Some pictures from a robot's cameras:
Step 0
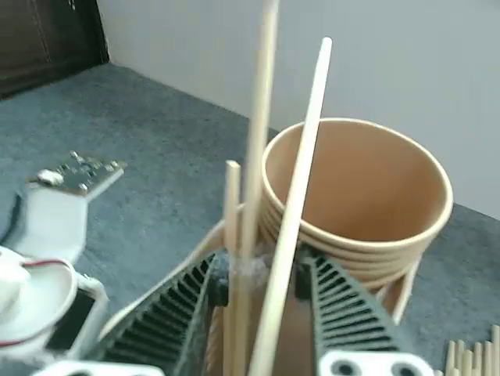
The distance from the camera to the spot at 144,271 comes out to 13.5 inches.
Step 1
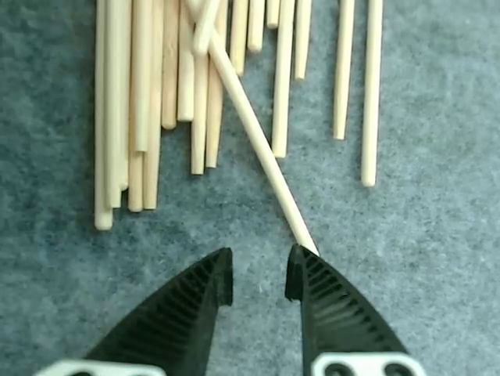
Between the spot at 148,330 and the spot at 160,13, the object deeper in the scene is the spot at 160,13.
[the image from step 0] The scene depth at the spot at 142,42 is 24.4 inches.
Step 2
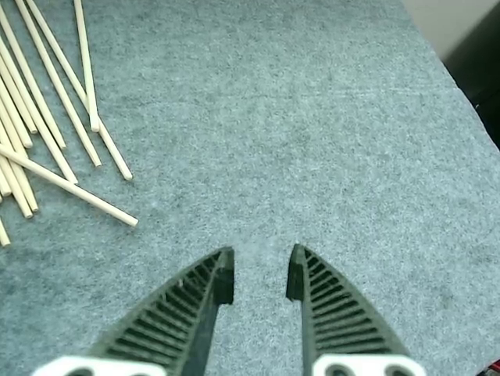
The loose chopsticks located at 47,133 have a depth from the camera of 10.5 inches.
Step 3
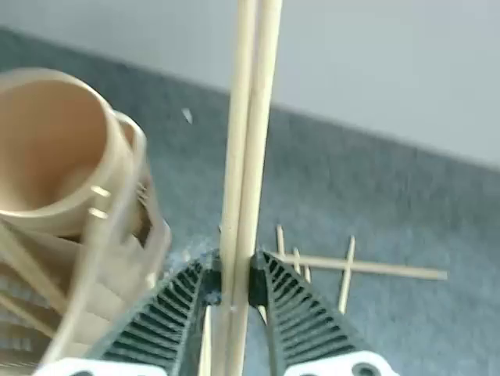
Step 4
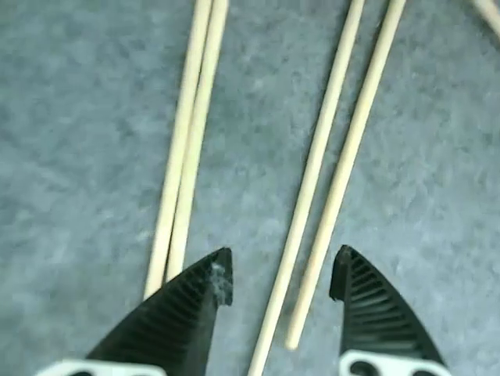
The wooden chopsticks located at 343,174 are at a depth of 6.5 inches.
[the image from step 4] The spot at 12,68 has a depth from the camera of 5.3 inches.
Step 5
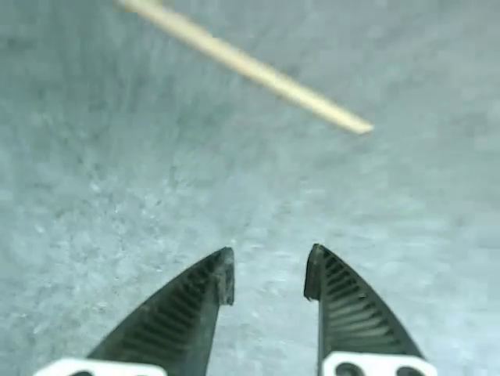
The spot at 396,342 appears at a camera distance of 3.2 inches.
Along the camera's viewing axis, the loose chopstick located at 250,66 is 6.5 inches out.
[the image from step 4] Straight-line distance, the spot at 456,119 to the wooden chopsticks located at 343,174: 2.5 inches.
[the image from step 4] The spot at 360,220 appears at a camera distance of 6.7 inches.
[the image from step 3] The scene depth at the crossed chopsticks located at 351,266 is 13.5 inches.
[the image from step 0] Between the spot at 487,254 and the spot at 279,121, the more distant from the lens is the spot at 279,121.
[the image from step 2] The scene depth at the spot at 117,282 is 9.4 inches.
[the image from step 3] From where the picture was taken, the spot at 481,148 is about 16.3 inches away.
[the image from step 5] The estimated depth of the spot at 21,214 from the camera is 6.6 inches.
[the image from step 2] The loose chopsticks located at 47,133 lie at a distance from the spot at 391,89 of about 14.1 inches.
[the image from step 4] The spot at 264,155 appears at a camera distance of 6.3 inches.
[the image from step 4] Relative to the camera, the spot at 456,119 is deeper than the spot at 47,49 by 1.4 inches.
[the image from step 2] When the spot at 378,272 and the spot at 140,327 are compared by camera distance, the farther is the spot at 378,272.
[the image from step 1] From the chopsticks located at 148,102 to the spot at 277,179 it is 2.4 inches.
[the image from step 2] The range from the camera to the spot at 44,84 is 11.4 inches.
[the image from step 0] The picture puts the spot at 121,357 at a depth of 3.1 inches.
